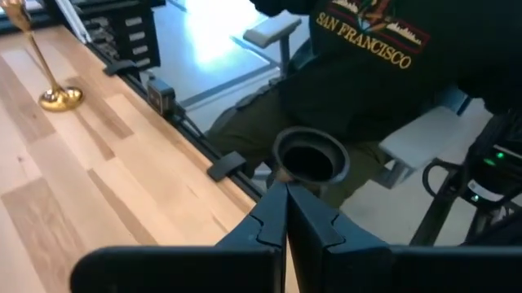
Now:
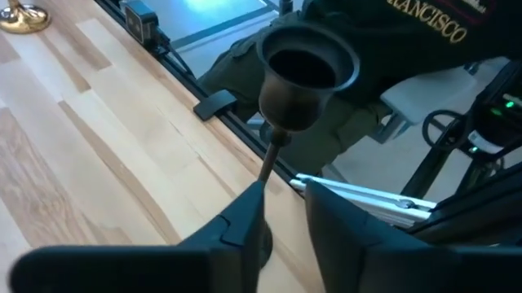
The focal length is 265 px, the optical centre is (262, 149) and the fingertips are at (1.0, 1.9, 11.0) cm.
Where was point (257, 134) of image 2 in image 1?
[264, 189]
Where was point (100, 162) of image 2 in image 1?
[123, 226]
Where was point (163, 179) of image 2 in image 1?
[180, 240]
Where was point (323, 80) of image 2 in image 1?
[323, 169]
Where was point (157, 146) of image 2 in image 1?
[174, 208]
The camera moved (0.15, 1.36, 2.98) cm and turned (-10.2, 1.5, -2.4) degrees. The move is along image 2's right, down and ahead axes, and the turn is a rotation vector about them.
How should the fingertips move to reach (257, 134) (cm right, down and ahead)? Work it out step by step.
Match in image 1: (264, 189)
Lens distortion: small
Without the rotation = (264, 189) rotated by (10.2, -1.5, 2.4) degrees = (256, 141)
Parallax in y = 141 - 134 = 7 px, too small to triangulate
Depth by eye ≈ 35.4 cm
Right of the camera = (x - centre x) · depth / focal length = (257 - 262) · 35.4 / 265 = -0.7 cm
Down from the camera = (y - centre y) · depth / focal length = (134 - 149) · 35.4 / 265 = -2.0 cm
From the fingertips = (right, down, depth) - fingertips = (-0.7, -2.0, 35.4) - (1.0, 1.9, 11.0) = (-1.7, -3.9, 24.4) cm
Is that point where the fingertips would close? no
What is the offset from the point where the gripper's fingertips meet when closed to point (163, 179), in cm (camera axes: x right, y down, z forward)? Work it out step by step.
Match in image 1: (180, 240)
Lens distortion: small
Without the rotation = (180, 240) rotated by (10.2, -1.5, 2.4) degrees = (173, 187)
Parallax in x = 173 - 163 = 10 px
Pixels from centre = 173 - 262 = -89 px
Depth = (focal length · move right - pixels from centre · move ahead) / parallax = (265 · 0.15 - (-89) · 2.98) / 10 = (39.75 - (-265.22)) / 10 = 304.97 / 10 = 30.5 cm
Right of the camera = (x - centre x) · depth / focal length = (163 - 262) · 30.5 / 265 = -11.4 cm
Down from the camera = (y - centre y) · depth / focal length = (179 - 149) · 30.5 / 265 = 3.5 cm
From the fingertips = (right, down, depth) - fingertips = (-11.4, 3.5, 30.5) - (1.0, 1.9, 11.0) = (-12.4, 1.6, 19.5) cm
Is that point where the fingertips would close? no
